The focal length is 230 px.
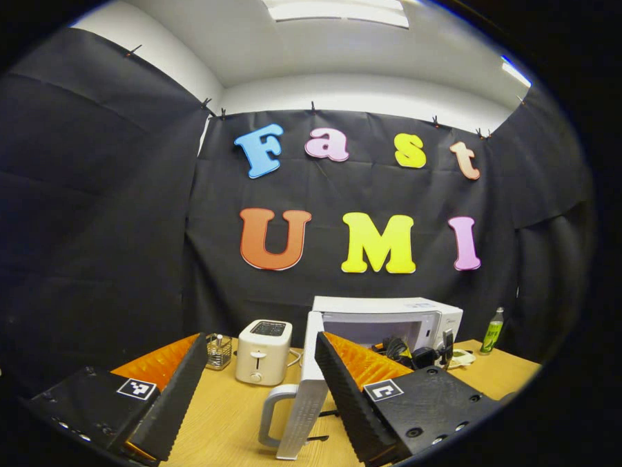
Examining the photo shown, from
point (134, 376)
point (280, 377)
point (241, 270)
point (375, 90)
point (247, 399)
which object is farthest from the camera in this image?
point (375, 90)

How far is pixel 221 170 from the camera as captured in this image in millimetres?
973

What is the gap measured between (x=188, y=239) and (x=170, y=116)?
27.06 inches

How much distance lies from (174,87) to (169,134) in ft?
1.088

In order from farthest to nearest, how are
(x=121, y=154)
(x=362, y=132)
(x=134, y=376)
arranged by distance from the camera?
1. (x=362, y=132)
2. (x=121, y=154)
3. (x=134, y=376)

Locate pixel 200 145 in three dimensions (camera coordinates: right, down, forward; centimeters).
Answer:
(-57.1, -55.3, 99.7)

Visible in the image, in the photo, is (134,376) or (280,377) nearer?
(134,376)

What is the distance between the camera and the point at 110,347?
438 millimetres

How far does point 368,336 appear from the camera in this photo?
477 millimetres

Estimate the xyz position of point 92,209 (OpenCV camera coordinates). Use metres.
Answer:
(-0.703, -0.102, 0.454)

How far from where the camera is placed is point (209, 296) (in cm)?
84.7

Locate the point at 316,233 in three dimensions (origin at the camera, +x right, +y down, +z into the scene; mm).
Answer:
(24, 2, 934)

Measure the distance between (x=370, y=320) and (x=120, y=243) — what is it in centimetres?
83.4

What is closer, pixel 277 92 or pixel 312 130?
pixel 312 130

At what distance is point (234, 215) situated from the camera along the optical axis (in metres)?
0.933

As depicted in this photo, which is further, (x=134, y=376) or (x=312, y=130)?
(x=312, y=130)

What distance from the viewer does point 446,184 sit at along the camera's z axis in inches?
37.26

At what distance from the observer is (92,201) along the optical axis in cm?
45.2

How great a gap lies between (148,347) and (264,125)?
1.372 meters

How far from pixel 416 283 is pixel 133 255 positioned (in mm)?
1142

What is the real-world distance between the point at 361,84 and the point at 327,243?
5.447 feet

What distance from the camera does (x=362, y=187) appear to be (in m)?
0.990

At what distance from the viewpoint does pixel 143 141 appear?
0.627 metres
